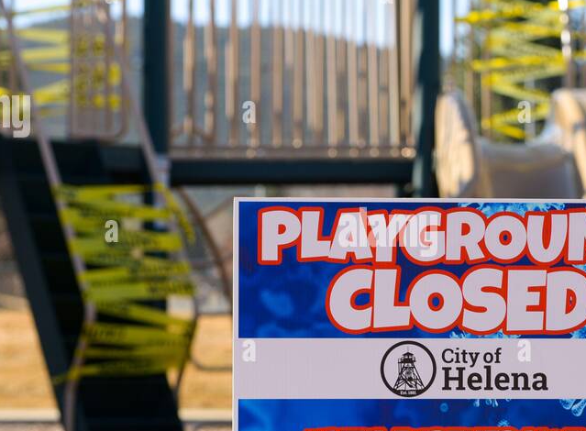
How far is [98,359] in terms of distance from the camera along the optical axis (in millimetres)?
9300

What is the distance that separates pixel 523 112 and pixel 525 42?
3797 millimetres

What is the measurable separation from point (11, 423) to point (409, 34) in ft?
24.1

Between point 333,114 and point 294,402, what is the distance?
6545mm

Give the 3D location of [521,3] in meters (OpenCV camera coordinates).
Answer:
(1.90, -1.76, 11.21)

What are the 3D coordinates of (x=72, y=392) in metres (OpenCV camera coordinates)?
(-1.43, 1.15, 8.87)

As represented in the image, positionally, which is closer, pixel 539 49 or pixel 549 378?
pixel 549 378

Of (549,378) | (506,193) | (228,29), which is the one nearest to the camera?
(549,378)

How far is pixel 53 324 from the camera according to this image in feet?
30.1

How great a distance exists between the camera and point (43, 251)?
31.1 ft

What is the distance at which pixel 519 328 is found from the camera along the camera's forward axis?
434 cm

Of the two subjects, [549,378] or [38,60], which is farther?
[38,60]

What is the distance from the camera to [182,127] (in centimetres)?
1087

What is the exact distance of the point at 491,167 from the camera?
28.0 ft

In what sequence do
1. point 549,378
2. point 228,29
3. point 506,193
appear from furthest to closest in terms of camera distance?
1. point 228,29
2. point 506,193
3. point 549,378

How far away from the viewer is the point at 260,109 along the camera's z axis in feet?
34.9

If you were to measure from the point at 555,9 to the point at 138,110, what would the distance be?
345 centimetres

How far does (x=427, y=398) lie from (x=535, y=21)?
9971 mm

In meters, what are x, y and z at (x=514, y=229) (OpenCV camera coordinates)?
(0.73, 0.05, 4.40)

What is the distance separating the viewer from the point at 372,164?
10.6 meters

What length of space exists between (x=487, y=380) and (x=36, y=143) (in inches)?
247

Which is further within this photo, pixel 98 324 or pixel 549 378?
pixel 98 324

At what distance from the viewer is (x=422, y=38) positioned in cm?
1001
